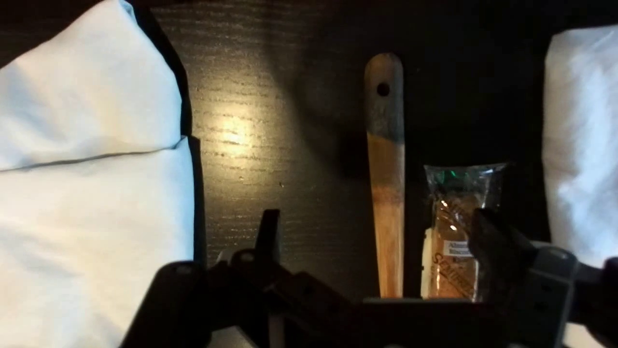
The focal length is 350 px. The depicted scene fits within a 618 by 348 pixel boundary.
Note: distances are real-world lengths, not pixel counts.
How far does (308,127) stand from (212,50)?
77mm

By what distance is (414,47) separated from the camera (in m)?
0.21

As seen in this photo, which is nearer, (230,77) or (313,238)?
(230,77)

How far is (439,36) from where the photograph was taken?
20.6 cm

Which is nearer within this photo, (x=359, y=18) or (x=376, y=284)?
(x=359, y=18)

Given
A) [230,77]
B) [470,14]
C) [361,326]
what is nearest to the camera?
[361,326]

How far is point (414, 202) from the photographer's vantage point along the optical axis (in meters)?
0.23

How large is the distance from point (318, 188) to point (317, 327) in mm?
160

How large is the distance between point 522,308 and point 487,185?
0.15 metres

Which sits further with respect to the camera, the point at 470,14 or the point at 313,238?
the point at 313,238

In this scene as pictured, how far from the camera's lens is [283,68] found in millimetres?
221

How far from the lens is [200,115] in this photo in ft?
0.77

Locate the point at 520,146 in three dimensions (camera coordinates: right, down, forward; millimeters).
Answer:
(127, -18, 216)

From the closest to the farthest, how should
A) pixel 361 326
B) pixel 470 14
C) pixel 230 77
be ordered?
pixel 361 326 → pixel 470 14 → pixel 230 77

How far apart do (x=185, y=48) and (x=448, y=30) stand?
16.0cm

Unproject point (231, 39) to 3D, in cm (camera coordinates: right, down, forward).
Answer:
(-4.9, -8.5, 22.0)

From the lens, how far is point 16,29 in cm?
22.8

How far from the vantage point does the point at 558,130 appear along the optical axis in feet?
0.66

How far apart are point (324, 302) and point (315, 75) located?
163mm

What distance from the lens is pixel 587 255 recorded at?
21.4 cm

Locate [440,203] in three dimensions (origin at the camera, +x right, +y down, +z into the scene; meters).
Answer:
(0.080, 0.017, 0.220)

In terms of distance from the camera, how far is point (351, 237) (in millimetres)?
245

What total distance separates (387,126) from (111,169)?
17.2 centimetres
